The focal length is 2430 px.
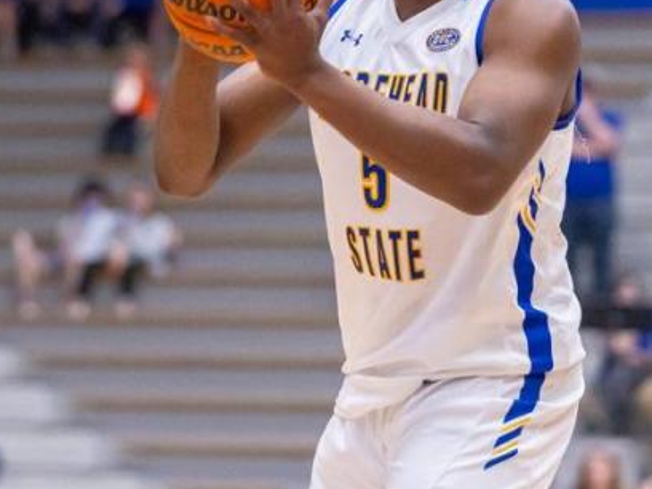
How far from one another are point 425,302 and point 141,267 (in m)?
13.9

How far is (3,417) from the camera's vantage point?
18246mm

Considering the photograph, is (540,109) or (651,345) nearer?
(540,109)

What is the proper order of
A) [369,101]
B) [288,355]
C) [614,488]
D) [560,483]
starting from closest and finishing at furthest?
[369,101] < [614,488] < [560,483] < [288,355]

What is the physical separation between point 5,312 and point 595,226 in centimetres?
525

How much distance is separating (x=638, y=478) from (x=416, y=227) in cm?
997

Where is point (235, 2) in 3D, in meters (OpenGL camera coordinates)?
(-0.17, 0.46, -4.61)

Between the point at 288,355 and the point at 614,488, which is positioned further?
the point at 288,355

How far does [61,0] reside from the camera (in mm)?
21571

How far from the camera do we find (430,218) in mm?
5125

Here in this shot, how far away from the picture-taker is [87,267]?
18915 millimetres

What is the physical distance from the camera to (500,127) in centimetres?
480

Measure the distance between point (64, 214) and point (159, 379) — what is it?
2.11 meters

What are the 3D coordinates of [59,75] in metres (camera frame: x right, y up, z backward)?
(-2.34, 1.48, -21.25)

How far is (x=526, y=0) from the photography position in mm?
5088

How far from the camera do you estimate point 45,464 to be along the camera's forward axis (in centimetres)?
1774

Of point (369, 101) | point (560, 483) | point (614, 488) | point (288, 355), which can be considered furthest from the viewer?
point (288, 355)

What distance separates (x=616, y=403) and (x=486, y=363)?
33.6 feet

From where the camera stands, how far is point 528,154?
15.9 ft

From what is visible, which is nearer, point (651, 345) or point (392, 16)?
point (392, 16)

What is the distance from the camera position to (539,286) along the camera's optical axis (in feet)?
17.0

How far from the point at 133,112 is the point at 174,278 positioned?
1545 mm

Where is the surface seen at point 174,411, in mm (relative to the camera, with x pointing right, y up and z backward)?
(-1129, -1248, -18138)
